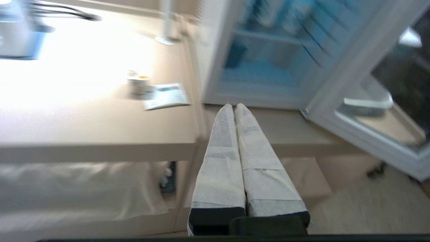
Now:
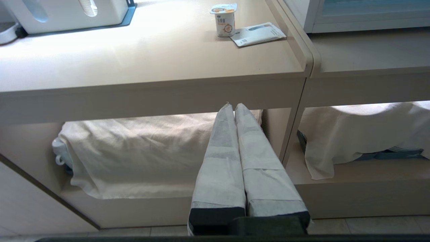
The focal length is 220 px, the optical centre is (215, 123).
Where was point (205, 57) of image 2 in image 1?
[115, 119]
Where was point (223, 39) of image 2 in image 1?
[134, 97]
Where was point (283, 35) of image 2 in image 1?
[187, 101]
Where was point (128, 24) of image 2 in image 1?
[36, 58]
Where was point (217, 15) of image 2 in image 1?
[131, 79]
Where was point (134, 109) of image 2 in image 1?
[38, 162]
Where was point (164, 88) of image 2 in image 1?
[71, 149]
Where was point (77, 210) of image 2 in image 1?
out of view
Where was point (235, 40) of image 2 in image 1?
[146, 101]
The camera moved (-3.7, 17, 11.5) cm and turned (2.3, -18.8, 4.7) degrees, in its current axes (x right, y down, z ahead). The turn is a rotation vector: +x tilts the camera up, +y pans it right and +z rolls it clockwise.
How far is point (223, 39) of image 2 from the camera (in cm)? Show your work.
In image 1: (134, 97)
Lens distortion: small
Without the rotation = (134, 97) rotated by (-2.3, 18.8, -4.7) degrees = (208, 111)
Parallax in y = 111 − 39 = 72 px
Pixels from centre = 111 − 123 = -12 px
Depth = (focal length × move down − pixels from centre × move ahead) / parallax = (220 × 17 − (-12) × 11.5) / 72 = (3740 − (-138)) / 72 = 3878 / 72 = 53.9 cm
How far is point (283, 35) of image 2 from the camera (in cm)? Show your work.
In image 1: (187, 101)
Lens distortion: small
Without the rotation = (187, 101) rotated by (-2.3, 18.8, -4.7) degrees = (258, 109)
Parallax in y = 109 − 35 = 74 px
Pixels from centre = 109 − 123 = -14 px
Depth = (focal length × move down − pixels from centre × move ahead) / parallax = (220 × 17 − (-14) × 11.5) / 74 = (3740 − (-161)) / 74 = 3901 / 74 = 52.7 cm
